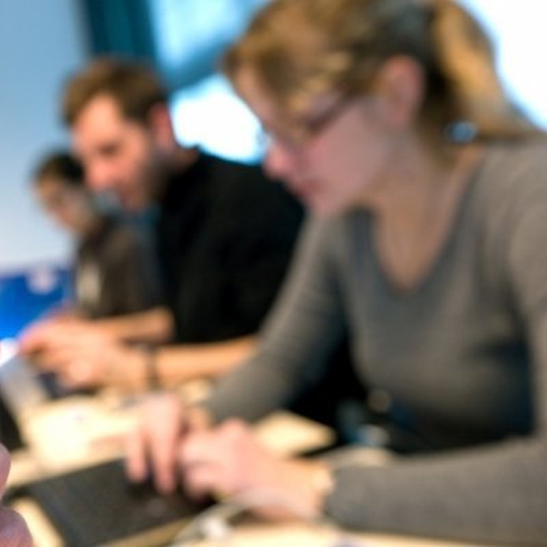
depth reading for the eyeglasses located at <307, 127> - 1.3 meters
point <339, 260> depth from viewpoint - 1.5 meters
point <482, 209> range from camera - 1.2 meters
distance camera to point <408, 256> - 1.3 meters
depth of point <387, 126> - 1.3 meters
